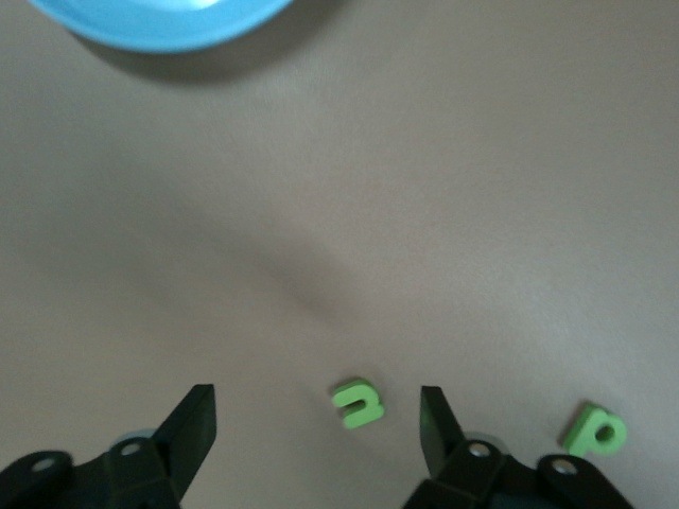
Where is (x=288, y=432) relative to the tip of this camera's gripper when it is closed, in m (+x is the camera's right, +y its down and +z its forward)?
(-0.022, 0.039, 0.075)

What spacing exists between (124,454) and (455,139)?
19.7 centimetres

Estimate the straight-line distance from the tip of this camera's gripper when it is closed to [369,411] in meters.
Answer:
0.076

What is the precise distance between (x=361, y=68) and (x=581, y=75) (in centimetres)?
11.4

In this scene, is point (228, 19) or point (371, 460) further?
point (371, 460)

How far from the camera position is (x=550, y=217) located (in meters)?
0.220

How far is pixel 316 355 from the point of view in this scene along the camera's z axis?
0.764 feet

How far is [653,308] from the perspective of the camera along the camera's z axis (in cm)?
22.4

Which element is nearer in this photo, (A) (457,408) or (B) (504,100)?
(B) (504,100)

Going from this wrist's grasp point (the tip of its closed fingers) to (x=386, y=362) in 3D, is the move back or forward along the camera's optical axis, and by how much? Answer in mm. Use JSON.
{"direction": "forward", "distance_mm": 68}

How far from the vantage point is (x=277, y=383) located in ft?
0.772

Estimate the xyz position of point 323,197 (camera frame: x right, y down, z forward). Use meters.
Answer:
(-0.011, -0.033, 0.222)

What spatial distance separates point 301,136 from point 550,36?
0.451ft

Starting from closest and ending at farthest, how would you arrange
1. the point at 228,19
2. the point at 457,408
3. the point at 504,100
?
the point at 228,19 → the point at 504,100 → the point at 457,408

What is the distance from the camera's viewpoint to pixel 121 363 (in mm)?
237

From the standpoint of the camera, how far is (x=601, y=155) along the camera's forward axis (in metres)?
0.215

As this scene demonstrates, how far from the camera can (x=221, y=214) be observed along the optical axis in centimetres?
22.5

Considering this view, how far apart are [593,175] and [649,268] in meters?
0.060

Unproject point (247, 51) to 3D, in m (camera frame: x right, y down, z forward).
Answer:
(-0.050, -0.109, 0.213)

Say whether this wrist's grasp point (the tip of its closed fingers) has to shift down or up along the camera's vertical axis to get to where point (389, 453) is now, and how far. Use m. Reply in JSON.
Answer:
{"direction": "down", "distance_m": 0.051}

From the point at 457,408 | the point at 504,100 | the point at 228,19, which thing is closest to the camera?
the point at 228,19

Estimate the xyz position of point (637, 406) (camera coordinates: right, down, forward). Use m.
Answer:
(0.167, 0.084, 0.231)

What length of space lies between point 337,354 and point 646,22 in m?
0.235

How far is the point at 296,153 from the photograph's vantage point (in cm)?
22.0

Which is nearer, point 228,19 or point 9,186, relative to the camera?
point 228,19

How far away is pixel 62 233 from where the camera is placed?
0.229m

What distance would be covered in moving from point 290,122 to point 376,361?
0.139m
